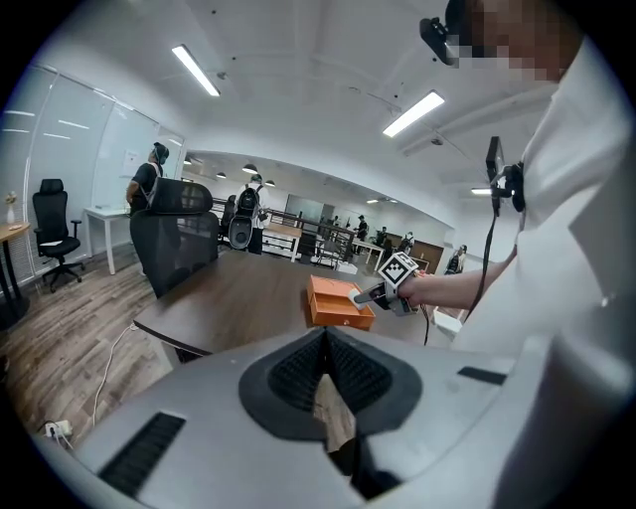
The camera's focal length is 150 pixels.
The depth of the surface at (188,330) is 30.0 cm.
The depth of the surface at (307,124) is 268.8 cm.
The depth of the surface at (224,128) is 251.5 cm.
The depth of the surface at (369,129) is 263.4 cm.
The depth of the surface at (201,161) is 384.3 cm.
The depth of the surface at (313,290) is 60.7 cm.
